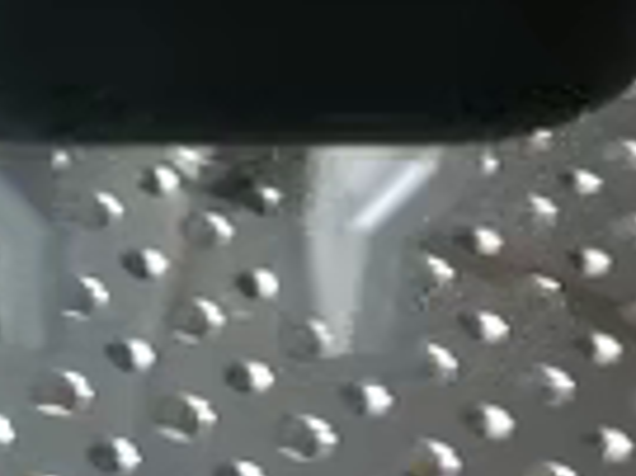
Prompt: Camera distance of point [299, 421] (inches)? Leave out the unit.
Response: 9.3

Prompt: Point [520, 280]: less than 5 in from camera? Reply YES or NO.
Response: NO

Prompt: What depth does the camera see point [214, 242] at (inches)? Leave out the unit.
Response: 10.1

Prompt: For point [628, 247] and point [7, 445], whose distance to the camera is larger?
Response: point [628, 247]

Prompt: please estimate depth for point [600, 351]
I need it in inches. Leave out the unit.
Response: 10.3

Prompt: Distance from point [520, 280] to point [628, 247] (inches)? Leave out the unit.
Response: 1.0

